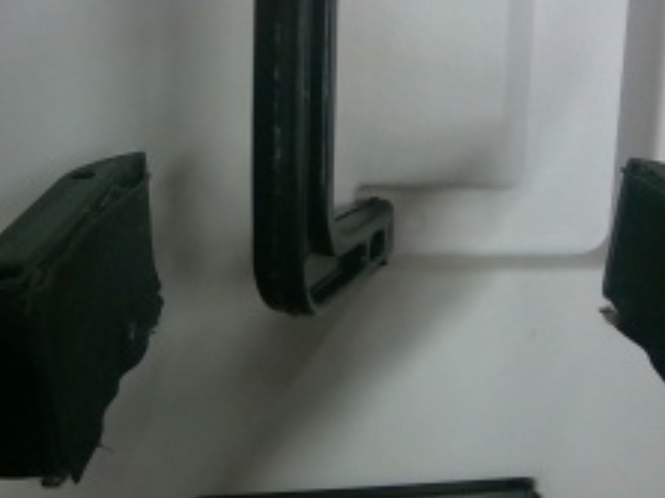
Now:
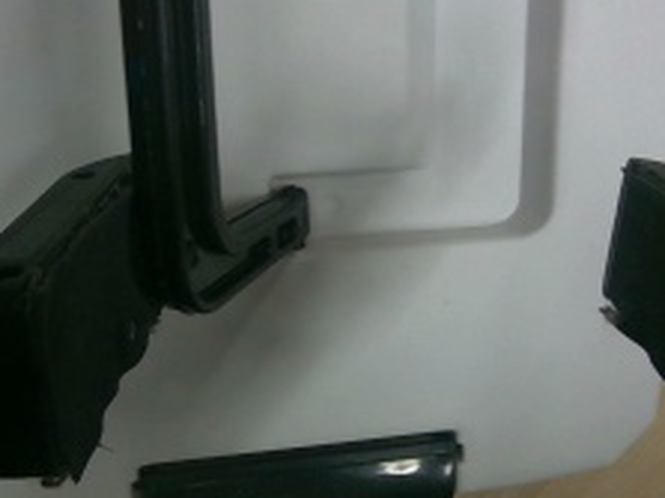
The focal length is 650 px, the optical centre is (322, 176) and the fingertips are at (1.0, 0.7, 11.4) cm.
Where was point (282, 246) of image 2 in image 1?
[373, 257]
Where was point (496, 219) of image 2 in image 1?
[587, 247]
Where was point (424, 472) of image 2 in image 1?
out of view
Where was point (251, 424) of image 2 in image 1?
[317, 456]
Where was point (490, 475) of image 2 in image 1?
out of view
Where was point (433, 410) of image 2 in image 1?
[512, 452]
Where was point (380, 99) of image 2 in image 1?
[475, 113]
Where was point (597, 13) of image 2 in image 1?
out of view
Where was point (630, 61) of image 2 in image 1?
out of view
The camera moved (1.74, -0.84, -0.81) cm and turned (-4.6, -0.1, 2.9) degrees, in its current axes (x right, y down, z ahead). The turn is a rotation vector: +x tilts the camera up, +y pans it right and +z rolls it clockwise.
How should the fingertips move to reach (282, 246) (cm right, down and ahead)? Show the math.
Match in image 1: (373, 257)
Lens distortion: small
Corrected for the turn = (373, 257) rotated by (4.6, 0.1, -2.9) degrees = (376, 202)
Shift in x = 376 − 282 = 94 px
Pixels from centre = 376 − 322 = 54 px
Depth = (focal length × move right − pixels from centre × move ahead) ÷ shift = (650 × 1.74 − 54 × (-0.81)) ÷ 94 = (1131 − (-43.74)) ÷ 94 = 1174.74 ÷ 94 = 12.5 cm
Right of the camera = (x − centre x) × depth ÷ focal length = (282 − 322) × 12.5 ÷ 650 = -0.8 cm
Down from the camera = (y − centre y) × depth ÷ focal length = (246 − 176) × 12.5 ÷ 650 = 1.3 cm
From the fingertips = (right, down, depth) − fingertips = (-0.8, 1.3, 12.5) − (1.0, 0.7, 11.4) = (-1.8, 0.6, 1.1) cm
Would closing now pinch that exact spot? maybe
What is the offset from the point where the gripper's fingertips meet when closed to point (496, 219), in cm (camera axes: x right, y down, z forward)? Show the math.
Match in image 1: (587, 247)
Lens distortion: small
Corrected for the turn = (587, 247) rotated by (4.6, 0.1, -2.9) degrees = (589, 181)
Shift in x = 589 − 496 = 93 px
Pixels from centre = 589 − 322 = 267 px
Depth = (focal length × move right − pixels from centre × move ahead) ÷ shift = (650 × 1.74 − 267 × (-0.81)) ÷ 93 = (1131 − (-216.27)) ÷ 93 = 1347.27 ÷ 93 = 14.5 cm
Right of the camera = (x − centre x) × depth ÷ focal length = (496 − 322) × 14.5 ÷ 650 = 3.9 cm
Down from the camera = (y − centre y) × depth ÷ focal length = (219 − 176) × 14.5 ÷ 650 = 1.0 cm
From the fingertips = (right, down, depth) − fingertips = (3.9, 1.0, 14.5) − (1.0, 0.7, 11.4) = (2.9, 0.3, 3.1) cm
Would closing now pinch that exact spot? no
